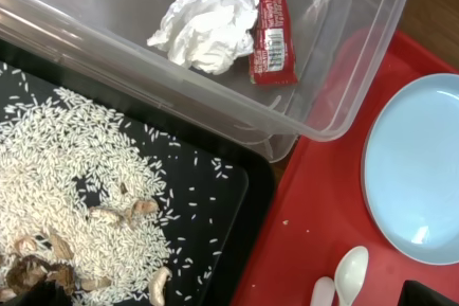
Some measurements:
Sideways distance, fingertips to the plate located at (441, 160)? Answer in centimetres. 21.5 centimetres to the right.
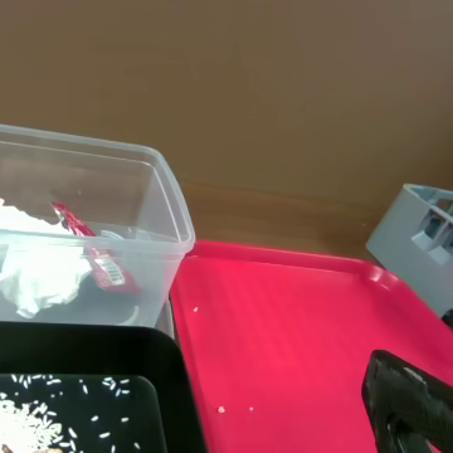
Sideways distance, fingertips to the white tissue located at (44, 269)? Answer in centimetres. 8.3 centimetres to the left.
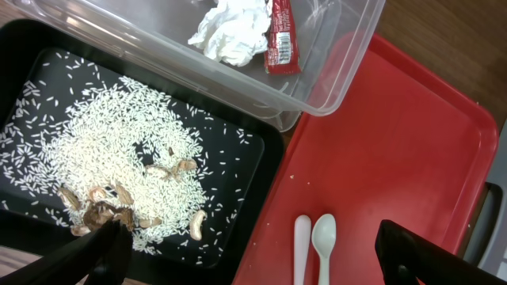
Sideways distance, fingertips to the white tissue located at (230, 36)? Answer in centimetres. 2.4 centimetres to the left.
